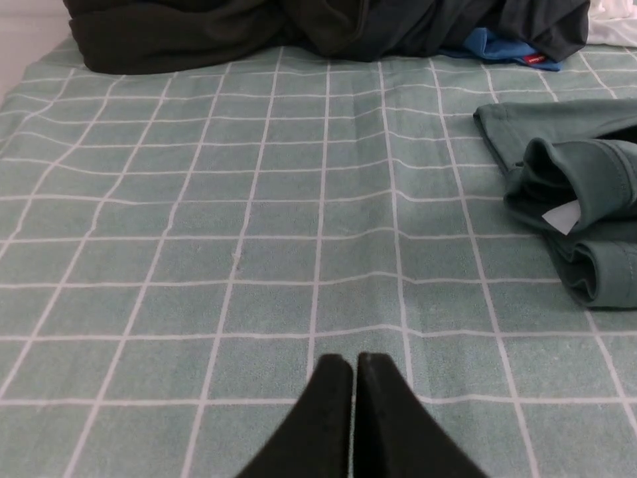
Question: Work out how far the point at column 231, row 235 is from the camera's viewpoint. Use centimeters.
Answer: around 36.5 cm

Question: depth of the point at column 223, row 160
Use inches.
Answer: around 17.3 in

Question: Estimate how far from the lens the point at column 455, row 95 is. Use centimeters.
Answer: around 49.8 cm

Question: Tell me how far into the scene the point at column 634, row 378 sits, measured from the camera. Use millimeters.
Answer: around 264 mm

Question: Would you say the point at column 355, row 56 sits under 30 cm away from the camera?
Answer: no

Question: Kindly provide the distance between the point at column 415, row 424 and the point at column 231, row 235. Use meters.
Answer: around 0.288 m

